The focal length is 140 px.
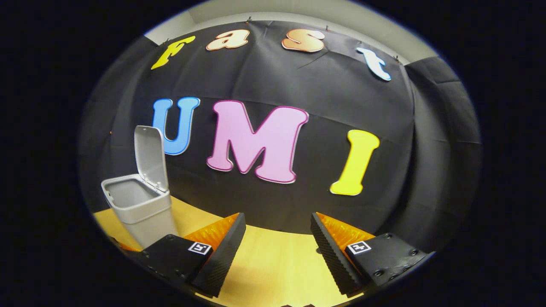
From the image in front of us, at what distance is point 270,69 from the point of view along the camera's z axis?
1.344 feet

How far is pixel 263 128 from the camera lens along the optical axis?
44.5 centimetres

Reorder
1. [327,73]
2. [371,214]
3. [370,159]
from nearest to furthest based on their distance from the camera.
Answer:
[327,73], [370,159], [371,214]

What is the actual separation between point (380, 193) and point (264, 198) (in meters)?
0.545

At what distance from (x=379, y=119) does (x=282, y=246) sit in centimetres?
73.9

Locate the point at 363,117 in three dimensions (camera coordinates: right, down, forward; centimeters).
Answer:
(33.8, -17.2, 41.7)

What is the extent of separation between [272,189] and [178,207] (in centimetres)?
55.2

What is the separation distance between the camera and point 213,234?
3.49 inches

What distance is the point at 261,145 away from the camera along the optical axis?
1.505ft

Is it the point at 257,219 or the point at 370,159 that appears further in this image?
the point at 257,219

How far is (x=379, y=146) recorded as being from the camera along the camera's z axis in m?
0.433

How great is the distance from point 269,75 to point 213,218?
2.539ft

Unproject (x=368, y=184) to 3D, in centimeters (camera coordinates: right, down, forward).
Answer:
(40.4, 13.4, 47.3)

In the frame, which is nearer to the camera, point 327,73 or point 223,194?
point 327,73

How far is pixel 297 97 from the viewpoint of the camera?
42.0cm

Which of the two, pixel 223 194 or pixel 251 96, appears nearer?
pixel 251 96

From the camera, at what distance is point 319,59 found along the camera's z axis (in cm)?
39.2

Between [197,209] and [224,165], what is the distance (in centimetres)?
39.0

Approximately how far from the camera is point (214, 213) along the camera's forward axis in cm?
59.6

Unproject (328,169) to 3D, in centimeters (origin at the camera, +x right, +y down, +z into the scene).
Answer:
(19.7, 5.2, 46.8)

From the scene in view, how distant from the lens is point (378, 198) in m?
0.483

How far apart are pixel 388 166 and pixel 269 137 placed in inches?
21.31

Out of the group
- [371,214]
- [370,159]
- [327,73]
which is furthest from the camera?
[371,214]
